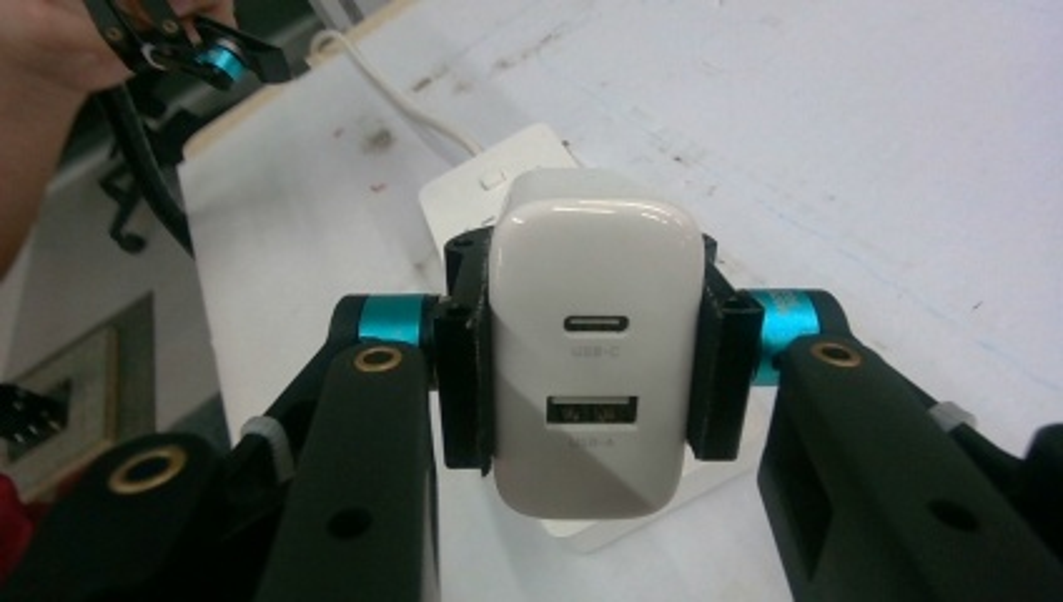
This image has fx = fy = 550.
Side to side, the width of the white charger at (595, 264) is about 3cm.
